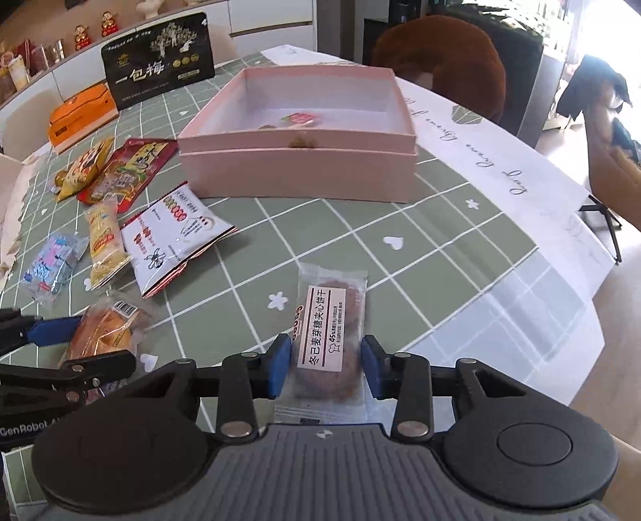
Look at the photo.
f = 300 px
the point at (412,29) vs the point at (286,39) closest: the point at (412,29)
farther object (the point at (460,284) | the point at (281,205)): the point at (281,205)
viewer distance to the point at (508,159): 0.308 meters
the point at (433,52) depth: 0.766 meters
